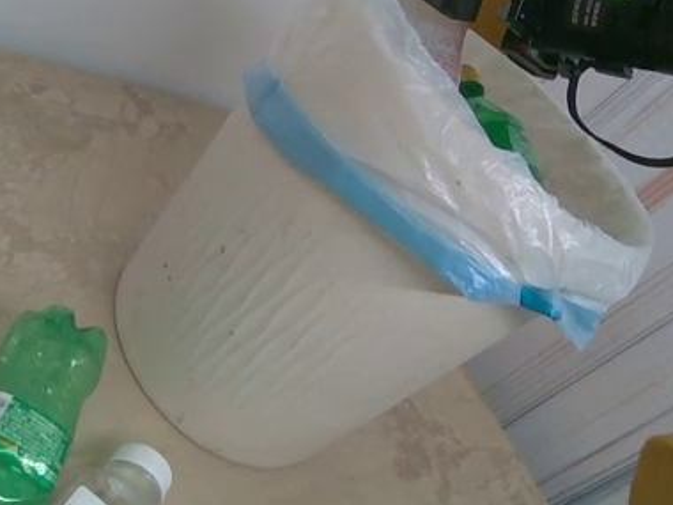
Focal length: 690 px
direction to move the light green bottle to reach the translucent bag at pixel (x=496, y=199), left or right: right
The way the translucent bag at pixel (x=496, y=199) must go, vertically in the frame, to land at the light green bottle is down.
